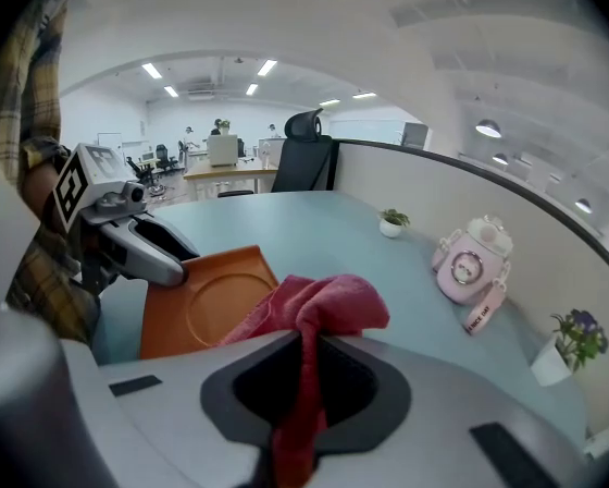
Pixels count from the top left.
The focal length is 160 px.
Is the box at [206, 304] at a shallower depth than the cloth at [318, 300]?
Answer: nope
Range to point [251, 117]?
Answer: 167.9 inches
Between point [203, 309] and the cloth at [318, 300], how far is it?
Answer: 4.2 inches
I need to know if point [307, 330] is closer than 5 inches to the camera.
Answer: yep
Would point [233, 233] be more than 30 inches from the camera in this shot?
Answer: nope
